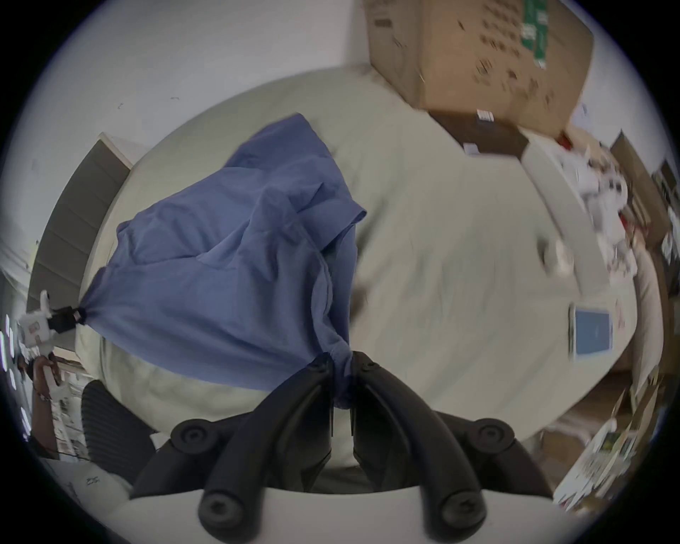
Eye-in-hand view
<question>Where along the depth axis is the spot at pixel (x=494, y=384), counting from the camera?</question>
<answer>It's roughly 13.9 cm from the lens.</answer>
<question>How far back from the lens is the spot at pixel (x=470, y=383)?</question>
<answer>It's about 14.6 cm away.</answer>
<question>At what distance from the camera does the spot at pixel (x=311, y=165) appear?</question>
<answer>Around 24.6 cm.</answer>
<question>which is nearer, the spot at pixel (x=227, y=186) or the spot at pixel (x=332, y=146)</question>
<answer>The spot at pixel (x=227, y=186), I think.</answer>
<question>What distance is the spot at pixel (x=504, y=222) from the camera at?</question>
<answer>Around 19.7 cm.</answer>
